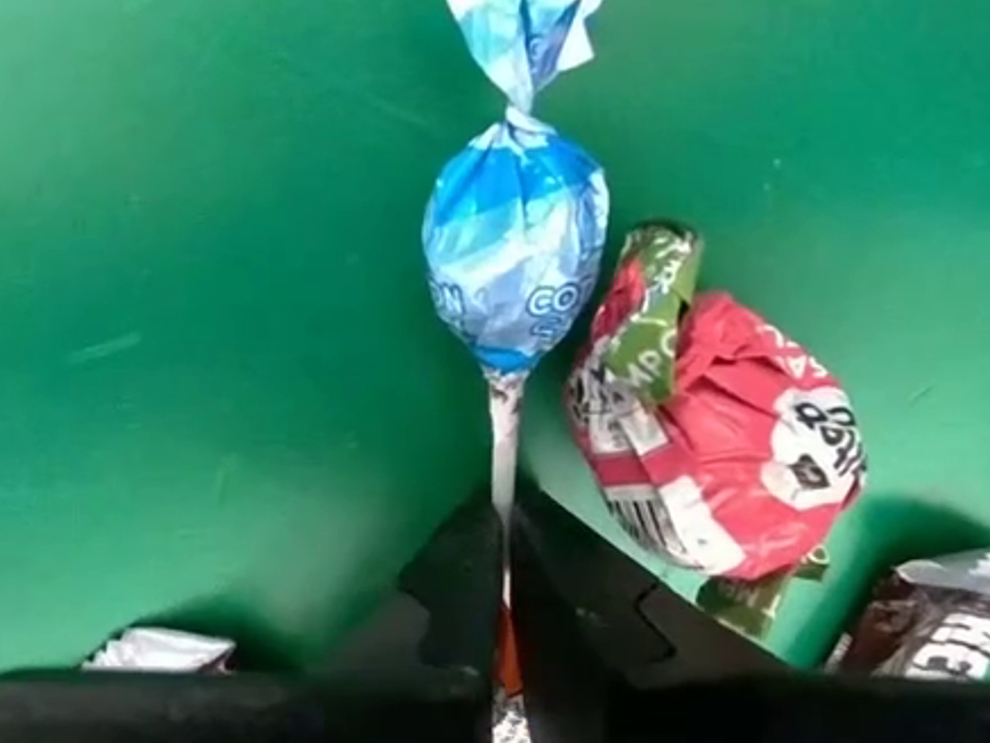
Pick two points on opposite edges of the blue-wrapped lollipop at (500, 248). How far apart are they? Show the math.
True size ≈ 1.9 cm
Endpoints: (424, 248), (601, 248)
Size in pixels = 601 − 424 = 177 px
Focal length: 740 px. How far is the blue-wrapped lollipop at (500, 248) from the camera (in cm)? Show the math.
Depth = focal length × true size / size in pixels = 740 × 1.9 / 177 = 7.9 cm
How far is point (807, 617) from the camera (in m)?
0.118
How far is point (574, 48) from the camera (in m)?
0.078
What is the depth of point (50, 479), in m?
0.096
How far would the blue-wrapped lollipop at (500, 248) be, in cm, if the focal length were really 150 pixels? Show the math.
Depth = focal length × true size / size in pixels = 150 × 1.9 / 177 = 1.6 cm
